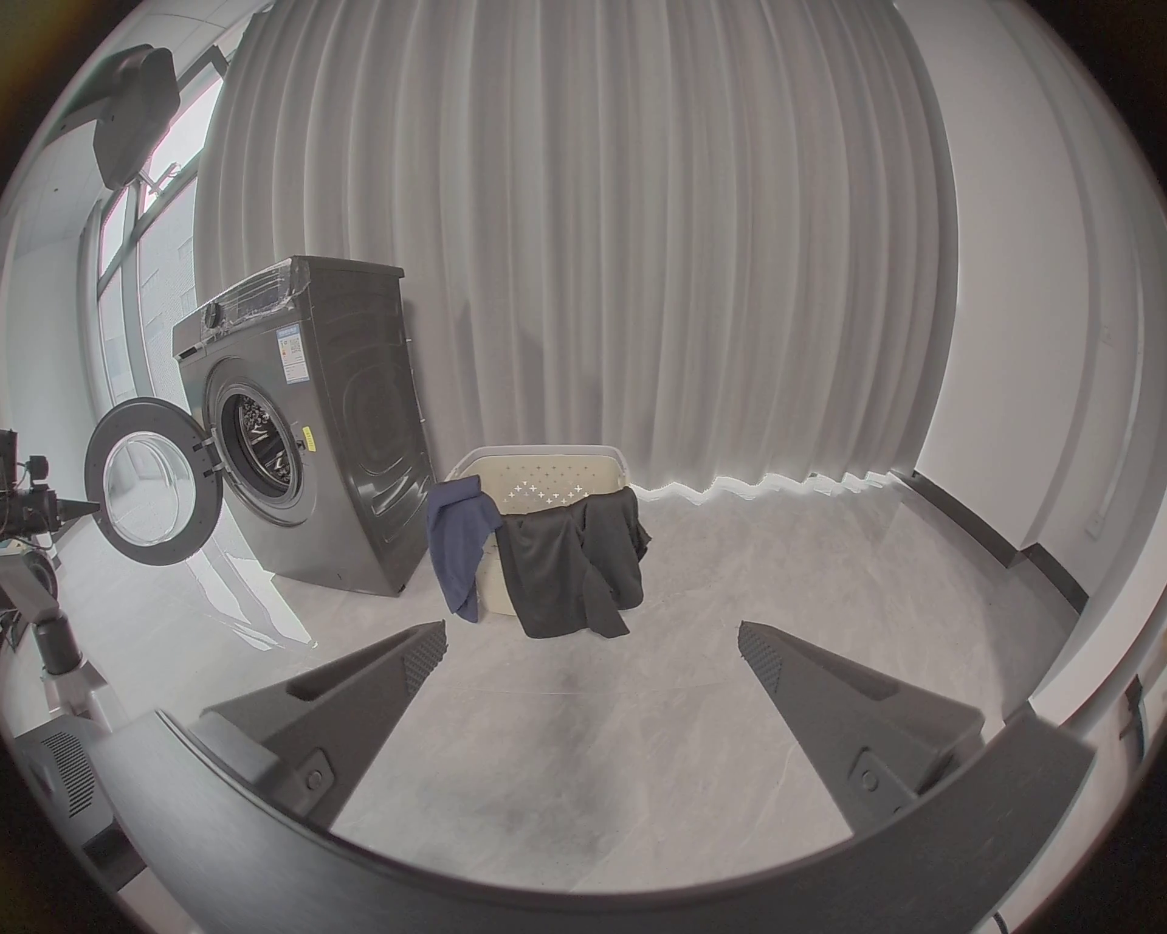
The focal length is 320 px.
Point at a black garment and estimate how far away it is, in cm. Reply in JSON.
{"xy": [569, 559], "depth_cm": 56.5}
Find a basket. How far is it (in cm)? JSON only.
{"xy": [524, 478], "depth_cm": 81.3}
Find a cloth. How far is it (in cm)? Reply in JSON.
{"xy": [464, 517], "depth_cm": 53.4}
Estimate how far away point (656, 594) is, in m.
0.790
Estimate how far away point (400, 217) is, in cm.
73.3
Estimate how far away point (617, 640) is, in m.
0.669
